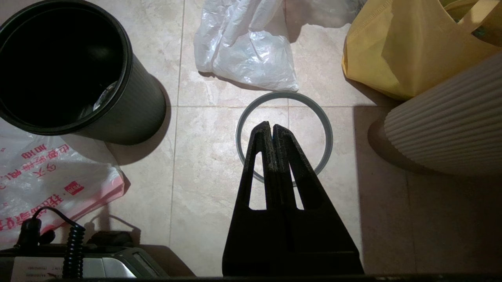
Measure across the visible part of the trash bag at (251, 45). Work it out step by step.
Real size ≈ 25.2 cm
Endpoints: (194, 45), (289, 45)
Size in the image = 289 − 194 = 95 px
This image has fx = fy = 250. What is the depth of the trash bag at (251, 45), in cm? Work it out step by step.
Distance from the camera = focal length × real size ÷ size in the image = 250 × 25.2 ÷ 95 = 66.3 cm
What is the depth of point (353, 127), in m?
0.671
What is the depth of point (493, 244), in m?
0.630
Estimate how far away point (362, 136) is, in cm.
66.8
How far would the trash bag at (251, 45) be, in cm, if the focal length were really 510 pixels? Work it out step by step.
Distance from the camera = focal length × real size ÷ size in the image = 510 × 25.2 ÷ 95 = 135.3 cm
